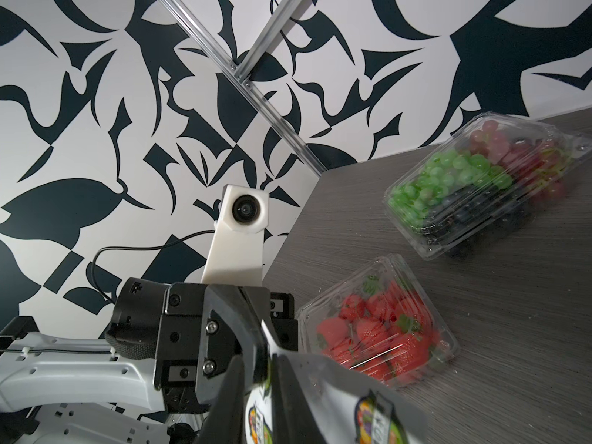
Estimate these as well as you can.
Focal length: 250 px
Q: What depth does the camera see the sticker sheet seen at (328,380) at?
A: 3.1 inches
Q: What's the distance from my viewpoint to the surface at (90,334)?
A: 21.6 inches
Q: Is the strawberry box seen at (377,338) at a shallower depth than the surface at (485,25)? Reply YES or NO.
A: YES
